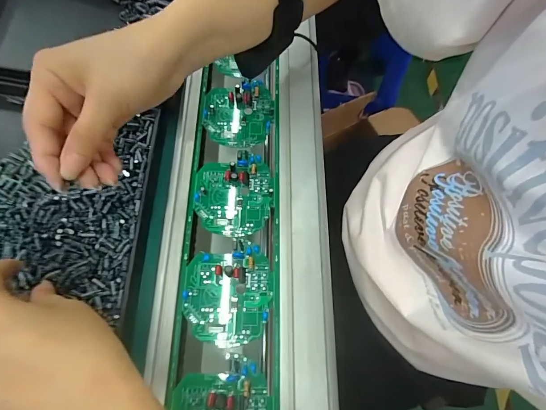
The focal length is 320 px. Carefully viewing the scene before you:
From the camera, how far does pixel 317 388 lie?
0.27 meters

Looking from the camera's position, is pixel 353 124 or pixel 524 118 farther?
pixel 353 124

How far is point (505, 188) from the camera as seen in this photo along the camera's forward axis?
22.5 cm

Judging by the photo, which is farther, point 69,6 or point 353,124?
point 353,124

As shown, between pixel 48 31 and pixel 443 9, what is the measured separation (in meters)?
0.45

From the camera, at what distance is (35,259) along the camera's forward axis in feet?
0.84

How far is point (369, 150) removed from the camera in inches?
24.98

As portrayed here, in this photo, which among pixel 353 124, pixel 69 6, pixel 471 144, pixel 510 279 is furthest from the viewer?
pixel 353 124

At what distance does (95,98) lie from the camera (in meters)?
0.20

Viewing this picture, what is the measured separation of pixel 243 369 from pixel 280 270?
93mm

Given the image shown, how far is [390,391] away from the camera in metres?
0.45

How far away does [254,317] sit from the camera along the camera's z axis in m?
0.29

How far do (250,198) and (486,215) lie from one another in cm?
21.1

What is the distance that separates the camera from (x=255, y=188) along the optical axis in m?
0.34

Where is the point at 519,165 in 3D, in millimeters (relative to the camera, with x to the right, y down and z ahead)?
(166, -27, 215)

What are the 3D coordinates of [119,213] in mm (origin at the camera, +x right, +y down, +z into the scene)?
(-141, 8, 288)

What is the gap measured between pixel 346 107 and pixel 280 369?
0.85m

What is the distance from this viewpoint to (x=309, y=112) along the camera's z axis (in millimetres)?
381

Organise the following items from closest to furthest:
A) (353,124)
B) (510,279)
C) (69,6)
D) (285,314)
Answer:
1. (510,279)
2. (285,314)
3. (69,6)
4. (353,124)

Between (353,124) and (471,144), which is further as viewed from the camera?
(353,124)

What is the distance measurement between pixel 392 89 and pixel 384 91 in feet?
0.09

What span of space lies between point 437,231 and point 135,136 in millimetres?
299

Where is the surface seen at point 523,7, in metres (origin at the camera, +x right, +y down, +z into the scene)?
(0.185, -0.146, 0.236)
